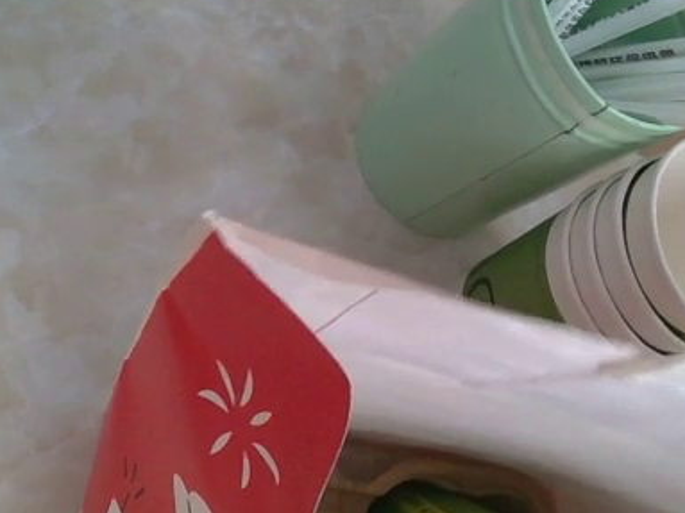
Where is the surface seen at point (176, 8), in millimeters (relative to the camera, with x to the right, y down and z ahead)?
(-91, -135, 389)

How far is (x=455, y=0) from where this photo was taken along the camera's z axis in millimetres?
477

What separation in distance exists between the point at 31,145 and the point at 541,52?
0.771ft

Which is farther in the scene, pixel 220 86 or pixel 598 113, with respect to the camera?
pixel 220 86

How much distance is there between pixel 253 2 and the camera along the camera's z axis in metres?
0.411

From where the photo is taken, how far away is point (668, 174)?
0.941 ft

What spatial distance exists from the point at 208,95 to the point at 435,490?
0.234 meters

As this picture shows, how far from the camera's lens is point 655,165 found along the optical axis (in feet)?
0.943

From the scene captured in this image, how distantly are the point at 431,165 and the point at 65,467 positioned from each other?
22.8 centimetres

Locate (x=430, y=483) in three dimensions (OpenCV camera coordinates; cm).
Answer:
(3.9, 10.2, 31.1)

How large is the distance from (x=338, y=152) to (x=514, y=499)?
8.28 inches

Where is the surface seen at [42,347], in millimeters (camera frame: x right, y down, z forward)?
(-138, 42, 314)

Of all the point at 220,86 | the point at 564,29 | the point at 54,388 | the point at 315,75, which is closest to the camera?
the point at 54,388

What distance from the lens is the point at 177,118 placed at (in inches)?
14.67

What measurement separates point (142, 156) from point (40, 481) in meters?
0.166

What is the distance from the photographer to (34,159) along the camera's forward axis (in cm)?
33.6

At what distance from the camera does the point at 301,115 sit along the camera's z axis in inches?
15.95

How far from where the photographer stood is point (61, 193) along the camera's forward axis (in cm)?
33.7

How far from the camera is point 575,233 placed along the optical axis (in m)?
0.309

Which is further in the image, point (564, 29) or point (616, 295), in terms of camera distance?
point (564, 29)

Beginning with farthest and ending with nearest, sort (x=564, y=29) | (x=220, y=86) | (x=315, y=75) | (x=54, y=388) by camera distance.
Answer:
(x=315, y=75), (x=220, y=86), (x=564, y=29), (x=54, y=388)

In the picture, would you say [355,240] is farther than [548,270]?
Yes
